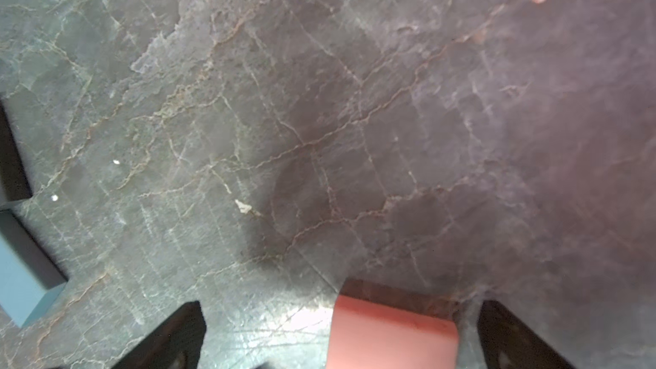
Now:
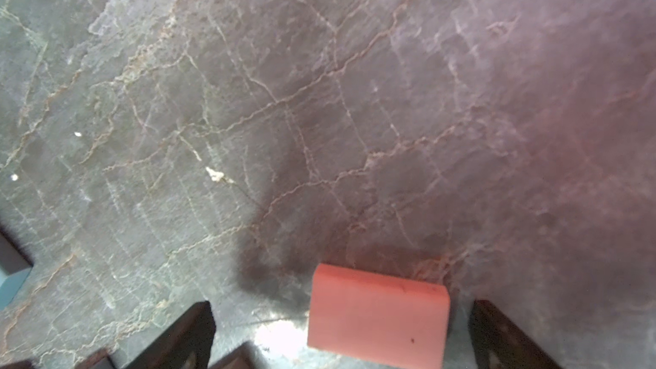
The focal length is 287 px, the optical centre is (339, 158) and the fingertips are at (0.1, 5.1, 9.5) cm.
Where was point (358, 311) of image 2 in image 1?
[373, 341]
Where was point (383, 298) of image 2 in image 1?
[397, 330]
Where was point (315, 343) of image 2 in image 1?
[331, 368]
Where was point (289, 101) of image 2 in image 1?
[315, 145]
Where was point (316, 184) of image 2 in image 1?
[338, 221]
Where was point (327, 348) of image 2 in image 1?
out of view
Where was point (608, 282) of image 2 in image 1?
[605, 328]
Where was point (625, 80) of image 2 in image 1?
[626, 145]
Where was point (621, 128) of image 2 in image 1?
[621, 188]
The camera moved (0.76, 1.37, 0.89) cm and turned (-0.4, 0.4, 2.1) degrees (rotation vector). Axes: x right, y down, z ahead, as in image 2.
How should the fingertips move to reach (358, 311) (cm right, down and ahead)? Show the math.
Same point in image 1: (373, 341)
Lens distortion: small, but non-square pixels can throw off triangulation
Depth by eye ≈ 9.5 cm
Right of the camera ≈ 0.6 cm
Down from the camera ≈ 4.7 cm
From the fingertips = (right, down, depth) − fingertips = (0.6, 4.7, 9.5) − (0.1, 5.1, 9.5) = (0.5, -0.4, 0.0) cm
Between the fingers? yes
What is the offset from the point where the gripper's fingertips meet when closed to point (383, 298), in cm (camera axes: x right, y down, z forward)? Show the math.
Same point in image 1: (397, 330)
Lens distortion: small, but non-square pixels can throw off triangulation
Depth by eye ≈ 9.3 cm
Right of the camera ≈ 1.4 cm
Down from the camera ≈ 4.3 cm
From the fingertips = (right, down, depth) − fingertips = (1.4, 4.3, 9.3) − (0.1, 5.1, 9.5) = (1.3, -0.8, -0.2) cm
Between the fingers? yes
